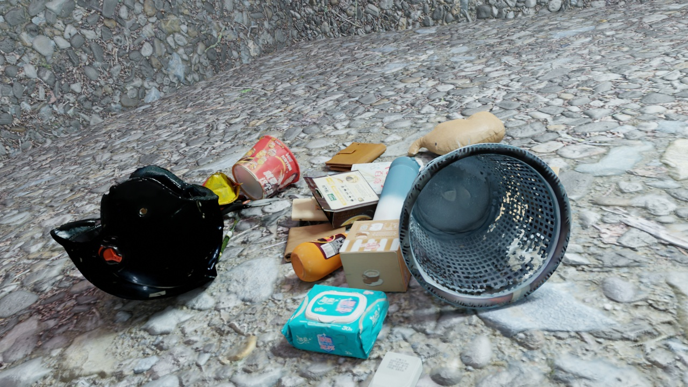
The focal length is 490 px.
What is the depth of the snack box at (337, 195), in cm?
97.2
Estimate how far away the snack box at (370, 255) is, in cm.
78.0
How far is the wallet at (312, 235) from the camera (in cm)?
92.9
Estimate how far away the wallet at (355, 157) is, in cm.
124.8
